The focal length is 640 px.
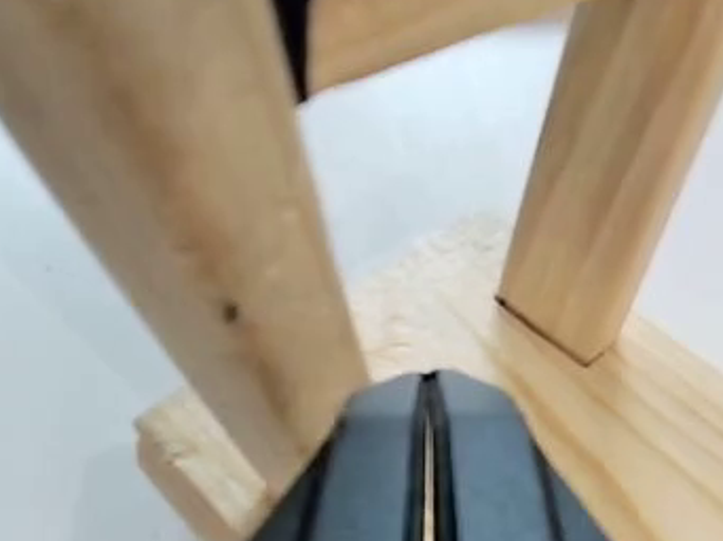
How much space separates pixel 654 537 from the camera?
13.8 centimetres

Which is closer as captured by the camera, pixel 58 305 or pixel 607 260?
pixel 607 260

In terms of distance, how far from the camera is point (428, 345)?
17.2cm

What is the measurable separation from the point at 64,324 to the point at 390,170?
0.425 feet

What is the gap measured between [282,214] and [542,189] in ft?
0.323

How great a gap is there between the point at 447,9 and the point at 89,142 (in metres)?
0.051

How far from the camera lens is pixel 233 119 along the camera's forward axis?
0.074 meters

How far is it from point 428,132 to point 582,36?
0.133m

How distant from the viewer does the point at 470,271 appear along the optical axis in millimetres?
190

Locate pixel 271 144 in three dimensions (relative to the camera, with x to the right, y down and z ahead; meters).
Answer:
(-0.010, -0.014, 0.078)

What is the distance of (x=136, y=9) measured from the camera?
0.207 feet

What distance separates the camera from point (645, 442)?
0.509 feet

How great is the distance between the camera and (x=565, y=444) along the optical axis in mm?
155

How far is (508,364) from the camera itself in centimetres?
17.0

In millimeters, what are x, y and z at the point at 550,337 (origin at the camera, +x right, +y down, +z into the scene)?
(53, 19, 176)

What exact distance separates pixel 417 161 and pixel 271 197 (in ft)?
0.617

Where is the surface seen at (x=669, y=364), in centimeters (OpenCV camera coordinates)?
(8.6, 2.6, 17.1)

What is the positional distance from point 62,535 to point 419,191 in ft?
0.546

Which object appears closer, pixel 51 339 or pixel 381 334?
pixel 381 334

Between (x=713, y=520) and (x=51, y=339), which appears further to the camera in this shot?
(x=51, y=339)

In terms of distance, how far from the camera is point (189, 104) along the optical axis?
0.070 meters
